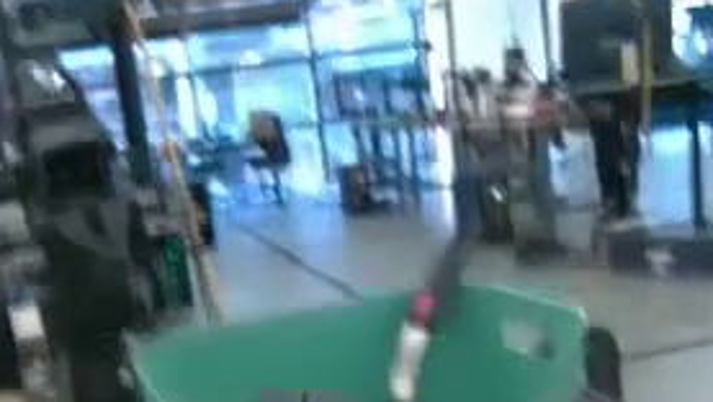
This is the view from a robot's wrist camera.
<question>how far away is the point at (204,60) from the camera in this shot</question>
<answer>5.56 meters</answer>
<question>how far away is the point at (531,210) from the camera in this shot</question>
<answer>5.28 meters</answer>
<question>how far away is the point at (665,289) from the camera in this shot</question>
<answer>4.14 meters</answer>
<question>how far away is the point at (518,258) from the camera in this shot</question>
<answer>5.12 meters</answer>
<question>how far away is the point at (474,78) from the camera in this shot</question>
<answer>5.61 meters</answer>
<question>how far away is the point at (562,171) from the camera in this shot</question>
<answer>5.21 meters</answer>
<question>How far back from the lens is the point at (6,65)?</question>
<answer>1.14 meters</answer>
<question>Now find how far the point at (665,289) is from the point at (204,60).</question>
<answer>3.13 meters</answer>
